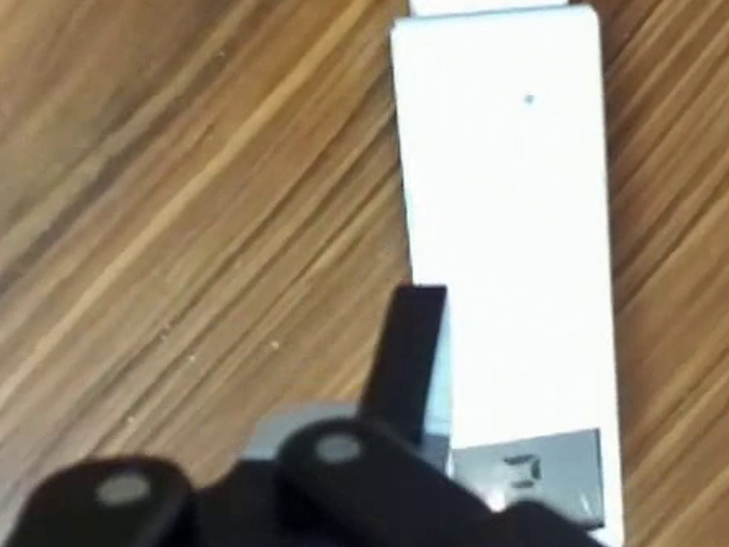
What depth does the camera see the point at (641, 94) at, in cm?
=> That's 26.8cm.
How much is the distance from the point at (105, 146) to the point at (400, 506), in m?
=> It's about 0.176m.
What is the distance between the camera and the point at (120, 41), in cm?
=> Depth: 26.1cm.
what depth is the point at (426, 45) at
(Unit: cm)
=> That's 24.8cm.
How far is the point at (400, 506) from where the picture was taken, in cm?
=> 10.7cm or so.
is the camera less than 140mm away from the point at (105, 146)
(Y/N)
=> N
